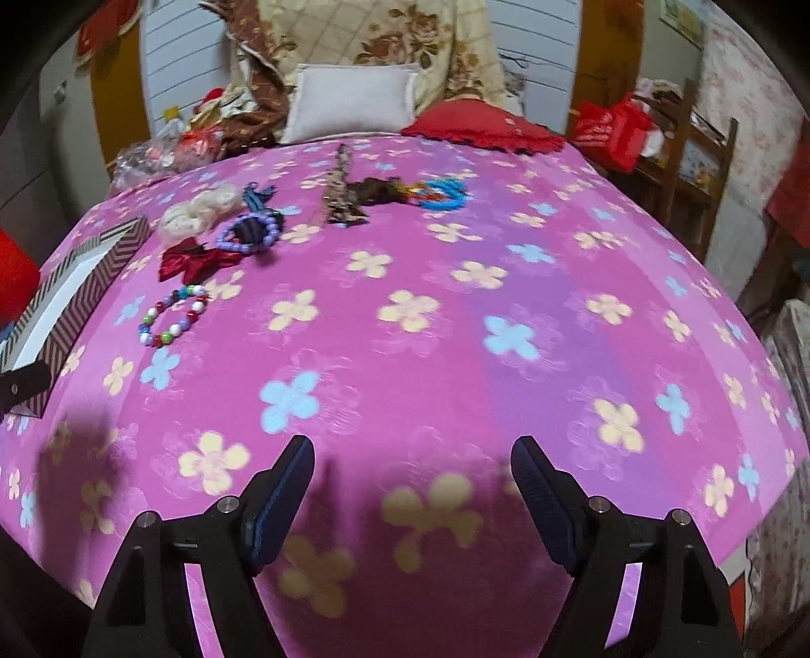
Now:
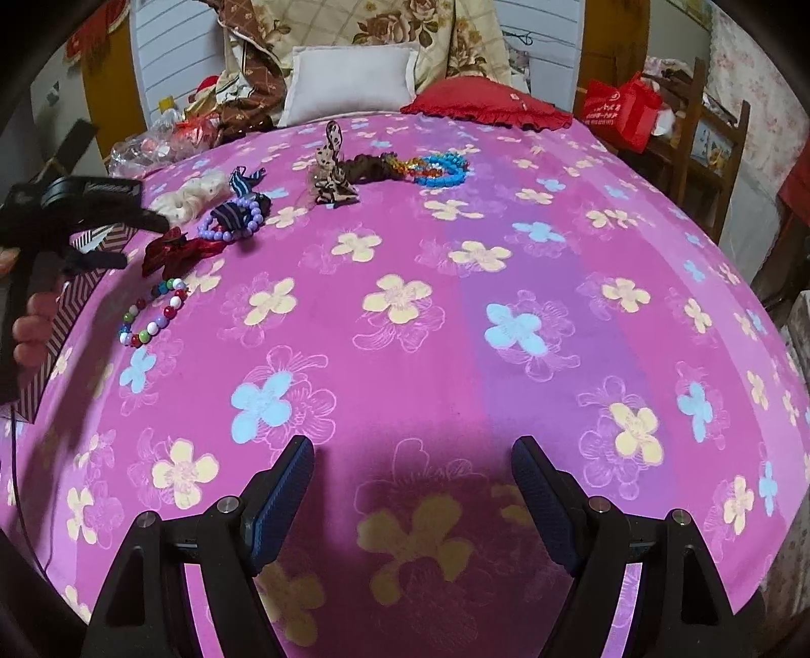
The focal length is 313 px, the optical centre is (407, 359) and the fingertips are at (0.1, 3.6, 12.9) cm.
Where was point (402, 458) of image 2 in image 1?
[418, 444]
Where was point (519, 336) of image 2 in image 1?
[514, 344]
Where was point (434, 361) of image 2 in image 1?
[443, 364]
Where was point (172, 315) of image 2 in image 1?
[194, 318]
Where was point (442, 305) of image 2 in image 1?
[449, 318]
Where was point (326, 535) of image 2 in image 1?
[353, 512]
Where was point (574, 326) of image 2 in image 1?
[563, 335]
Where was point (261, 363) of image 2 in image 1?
[288, 363]
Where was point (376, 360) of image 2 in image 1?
[393, 362]
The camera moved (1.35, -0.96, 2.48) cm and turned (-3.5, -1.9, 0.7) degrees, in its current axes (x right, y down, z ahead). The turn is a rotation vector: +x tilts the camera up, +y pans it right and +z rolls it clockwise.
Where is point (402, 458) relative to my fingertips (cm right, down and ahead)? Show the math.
In image 1: (418, 444)
Lens distortion: small
With the camera's turn undone = (418, 444) rotated by (3.5, 1.9, -0.7) degrees = (429, 424)
Disparity in y = 424 - 458 = -34 px
Pixels from centre = 424 - 359 = 65 px
Depth = (focal length · move down - pixels from centre · move ahead) / disparity = (313 · (-0.96) - 65 · 2.48) / (-34) = (-300.48 - 161.2) / (-34) = -461.68 / (-34) = 13.6 cm
Right of the camera ≈ -0.3 cm
Down from the camera ≈ 4.5 cm
From the fingertips = (right, down, depth) - fingertips = (-0.3, 4.5, 13.6) - (0.1, 3.6, 12.9) = (-0.4, 0.9, 0.7) cm
Between the fingers? yes
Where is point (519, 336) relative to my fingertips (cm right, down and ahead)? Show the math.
In image 1: (514, 344)
Lens distortion: small
With the camera's turn undone = (514, 344) rotated by (3.5, 1.9, -0.7) degrees = (526, 323)
Disparity in y = 323 - 336 = -13 px
Pixels from centre = 323 - 359 = -36 px
Depth = (focal length · move down - pixels from centre · move ahead) / disparity = (313 · (-0.96) - (-36) · 2.48) / (-13) = (-300.48 - (-89.28)) / (-13) = -211.2 / (-13) = 16.2 cm
Right of the camera ≈ 6.0 cm
Down from the camera ≈ -1.2 cm
From the fingertips = (right, down, depth) - fingertips = (6.0, -1.2, 16.2) - (0.1, 3.6, 12.9) = (5.9, -4.8, 3.3) cm
Between the fingers? no
